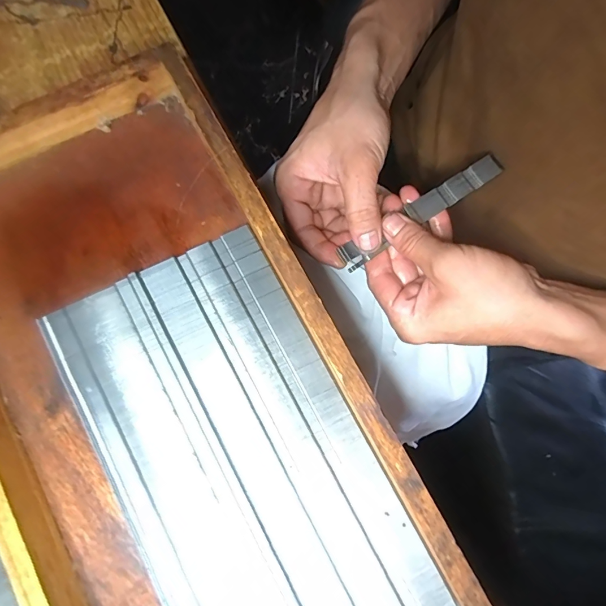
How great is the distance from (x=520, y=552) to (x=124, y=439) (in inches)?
26.04

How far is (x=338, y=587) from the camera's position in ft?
0.715

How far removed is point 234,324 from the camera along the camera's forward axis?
24.1cm

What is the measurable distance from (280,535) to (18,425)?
162 mm

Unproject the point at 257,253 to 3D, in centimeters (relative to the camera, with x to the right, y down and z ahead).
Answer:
(-2.8, -3.1, 24.8)

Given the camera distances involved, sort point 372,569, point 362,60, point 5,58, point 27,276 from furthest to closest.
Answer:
point 5,58 > point 362,60 > point 27,276 > point 372,569

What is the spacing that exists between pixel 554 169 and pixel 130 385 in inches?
11.99

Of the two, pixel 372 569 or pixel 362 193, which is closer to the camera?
pixel 372 569

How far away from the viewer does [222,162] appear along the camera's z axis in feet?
0.763

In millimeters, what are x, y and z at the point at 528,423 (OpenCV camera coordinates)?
(354, 190, 625)

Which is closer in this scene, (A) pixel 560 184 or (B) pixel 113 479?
(B) pixel 113 479

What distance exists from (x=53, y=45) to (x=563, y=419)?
30.62 inches

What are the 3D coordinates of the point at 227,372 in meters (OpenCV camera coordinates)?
(-0.044, 0.041, 0.234)

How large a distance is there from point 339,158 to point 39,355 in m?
0.226

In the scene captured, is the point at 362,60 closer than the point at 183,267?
No

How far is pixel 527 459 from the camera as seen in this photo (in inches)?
24.25

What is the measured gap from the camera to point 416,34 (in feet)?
1.028

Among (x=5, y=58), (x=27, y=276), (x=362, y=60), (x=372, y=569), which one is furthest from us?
(x=5, y=58)

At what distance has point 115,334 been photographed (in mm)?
238

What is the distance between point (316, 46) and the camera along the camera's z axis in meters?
1.185

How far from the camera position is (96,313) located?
241 millimetres

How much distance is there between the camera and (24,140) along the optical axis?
244mm

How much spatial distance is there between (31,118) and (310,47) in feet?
3.816
